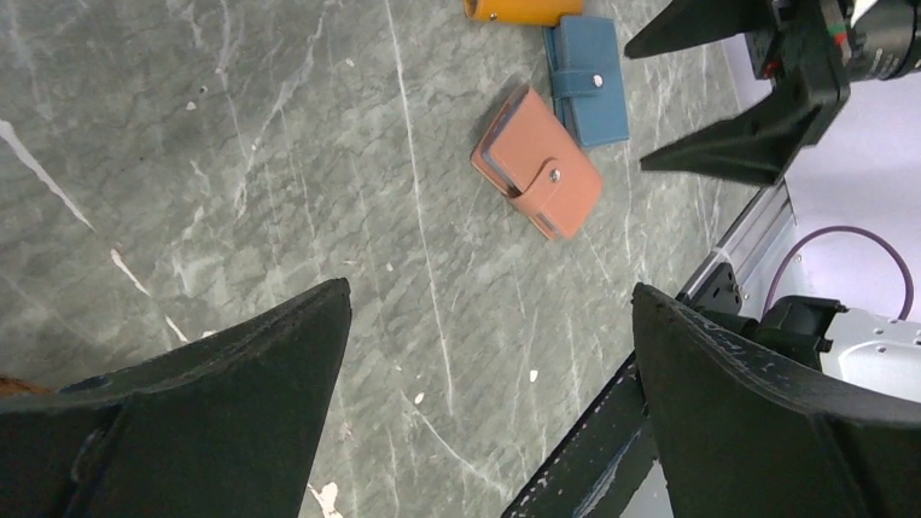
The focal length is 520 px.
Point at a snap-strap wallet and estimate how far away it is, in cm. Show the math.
Location: (588, 92)
Opposite edges: (577, 16), (595, 146)
Size in pixels = √((595 - 577)² + (146 - 16)²) = 131 px
Actual size ≈ 10.4 cm
Depth = focal length · actual size / size in pixels = 520 · 10.4 / 131 = 41.3 cm
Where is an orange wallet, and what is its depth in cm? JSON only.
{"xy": [531, 161], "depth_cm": 38.1}
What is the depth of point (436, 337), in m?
0.37
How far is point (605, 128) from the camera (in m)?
0.44
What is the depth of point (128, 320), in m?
0.25
